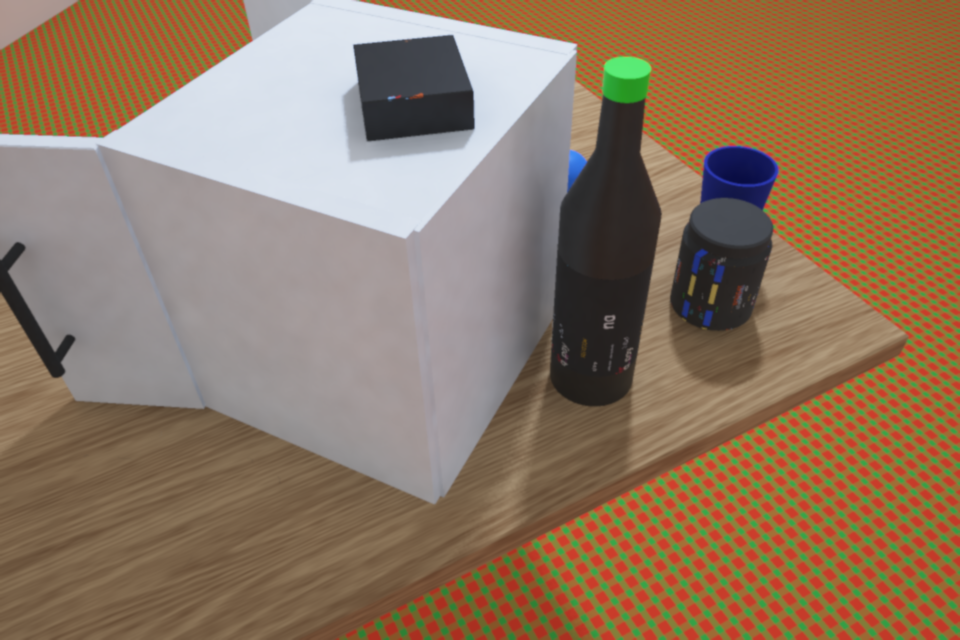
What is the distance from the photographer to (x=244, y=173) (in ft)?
1.60

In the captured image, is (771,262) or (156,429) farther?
(771,262)

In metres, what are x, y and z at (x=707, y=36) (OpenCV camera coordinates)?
(0.876, -1.092, 3.034)

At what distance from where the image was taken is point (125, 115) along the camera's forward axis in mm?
2696

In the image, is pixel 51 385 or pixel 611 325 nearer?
pixel 611 325

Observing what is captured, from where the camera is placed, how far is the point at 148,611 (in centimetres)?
57.0

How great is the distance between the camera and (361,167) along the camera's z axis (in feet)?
1.61

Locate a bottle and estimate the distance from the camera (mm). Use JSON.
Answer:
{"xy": [606, 250], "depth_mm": 572}

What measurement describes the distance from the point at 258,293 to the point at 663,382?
37.0cm

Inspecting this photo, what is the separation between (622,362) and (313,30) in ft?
1.22

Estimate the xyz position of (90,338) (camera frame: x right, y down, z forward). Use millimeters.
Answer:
(-320, 15, 647)

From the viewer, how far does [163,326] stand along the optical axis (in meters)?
0.63

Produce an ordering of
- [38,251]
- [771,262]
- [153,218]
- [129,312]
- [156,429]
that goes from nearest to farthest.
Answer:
[153,218]
[38,251]
[129,312]
[156,429]
[771,262]

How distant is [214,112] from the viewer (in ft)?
1.78

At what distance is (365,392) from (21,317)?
0.865 feet

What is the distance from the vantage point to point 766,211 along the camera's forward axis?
2.24 meters

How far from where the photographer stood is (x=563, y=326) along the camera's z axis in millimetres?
650

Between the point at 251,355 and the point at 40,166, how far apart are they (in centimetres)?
19.3
